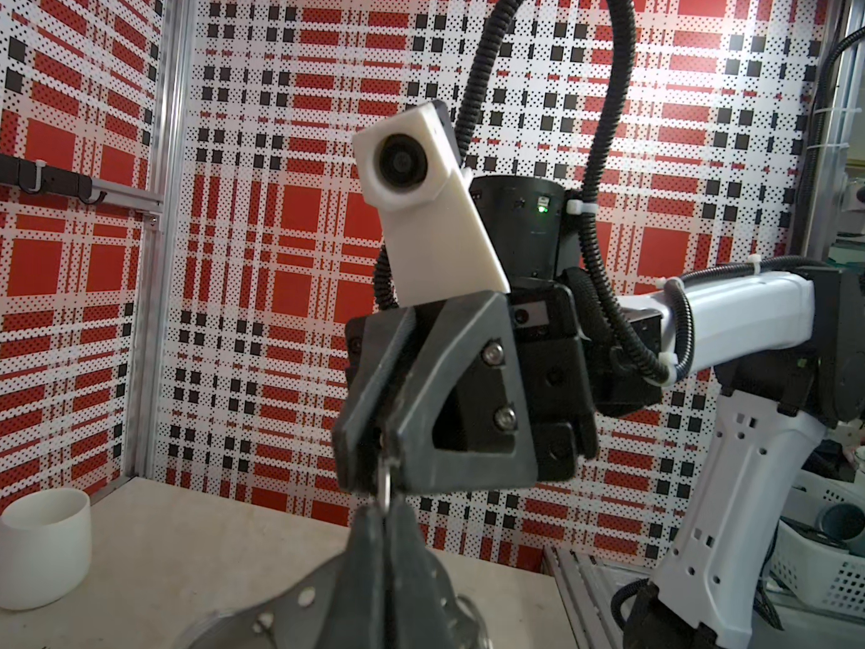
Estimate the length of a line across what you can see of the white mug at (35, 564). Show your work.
Actual size ≈ 11.1 cm
Endpoints: (6, 508), (55, 600)
Size in the image = √((55 - 6)² + (600 - 508)²) = 104 px
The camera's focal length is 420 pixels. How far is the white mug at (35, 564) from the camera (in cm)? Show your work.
Depth = focal length · actual size / size in the image = 420 · 11.1 / 104 = 44.8 cm
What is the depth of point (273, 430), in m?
0.771
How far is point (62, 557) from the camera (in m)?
0.475
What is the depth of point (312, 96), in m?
0.724
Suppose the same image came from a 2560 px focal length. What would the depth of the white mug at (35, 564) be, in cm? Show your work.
Depth = focal length · actual size / size in the image = 2560 · 11.1 / 104 = 273.2 cm
